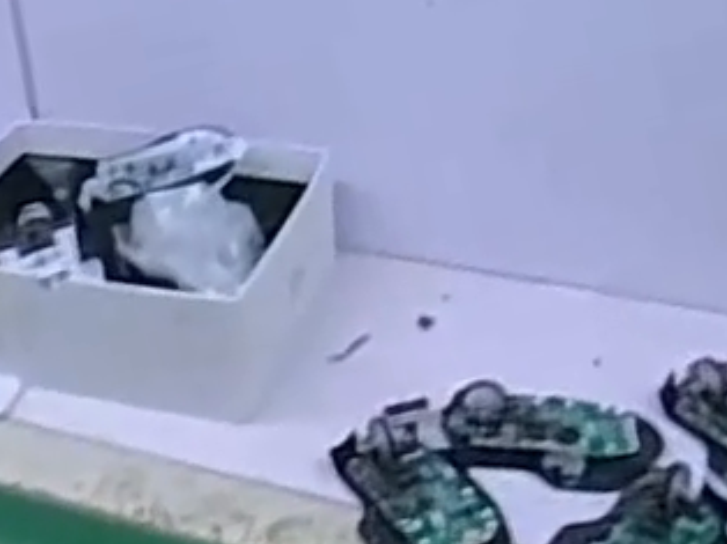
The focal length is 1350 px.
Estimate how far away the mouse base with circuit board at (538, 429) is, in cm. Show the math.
Edges: (440, 413), (658, 459)
True size ~ 12.4 cm
Apparent size = sqrt((658 - 440)**2 + (459 - 413)**2) = 223 px
Distance = focal length * true size / apparent size = 1350 * 12.4 / 223 = 75.1 cm
